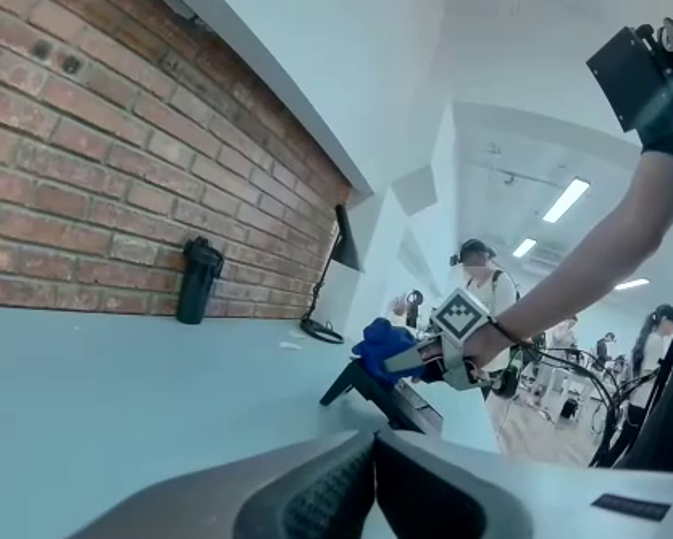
Estimate the distance from the camera to the point at x=381, y=394.
About 35.3 cm.

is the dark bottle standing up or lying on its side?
standing upright

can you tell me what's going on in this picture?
someone wearing a device strapped to their wrist is holding something blue and crumpled against a dark object on a pale table, with a brick wall on one side and other people in the bright room behind.

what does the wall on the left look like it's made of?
it looks like it's made of reddish-brown bricks.

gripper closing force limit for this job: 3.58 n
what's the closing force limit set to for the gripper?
3.58 n

